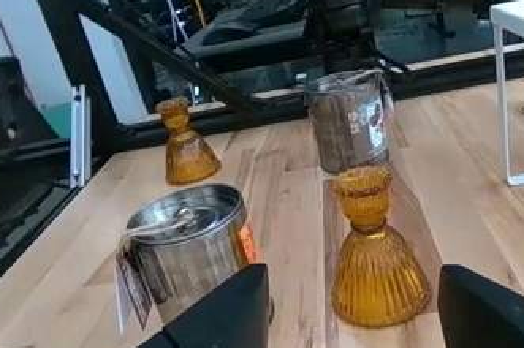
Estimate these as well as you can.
| camera range to the brushed silver jar (cm) | 31 |
| sideways offset of the brushed silver jar from fingertips (cm; use signs: + is left) | +9 |
